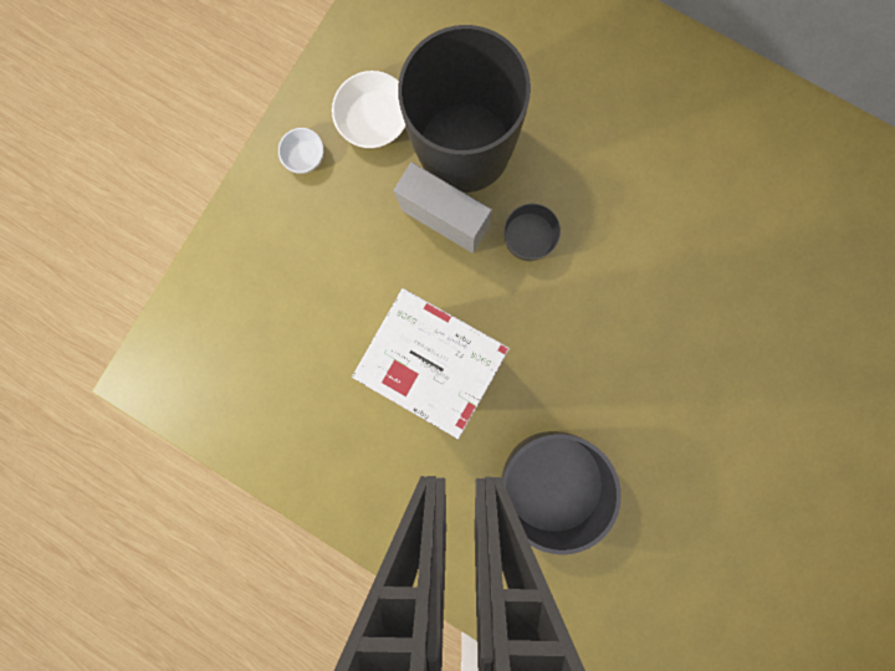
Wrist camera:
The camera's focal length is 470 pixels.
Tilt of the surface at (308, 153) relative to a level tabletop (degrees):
0
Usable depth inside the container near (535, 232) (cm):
3
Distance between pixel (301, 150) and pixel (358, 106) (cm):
10
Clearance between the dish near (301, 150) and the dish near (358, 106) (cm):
3
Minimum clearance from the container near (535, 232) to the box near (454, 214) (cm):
2
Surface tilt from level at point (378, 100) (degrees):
0
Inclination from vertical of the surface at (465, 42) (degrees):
1
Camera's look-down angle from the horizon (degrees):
86
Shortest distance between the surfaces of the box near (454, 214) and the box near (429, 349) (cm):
10
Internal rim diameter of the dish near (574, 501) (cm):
13
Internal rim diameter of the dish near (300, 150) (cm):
6
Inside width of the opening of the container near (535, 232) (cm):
7
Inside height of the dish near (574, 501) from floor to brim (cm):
5
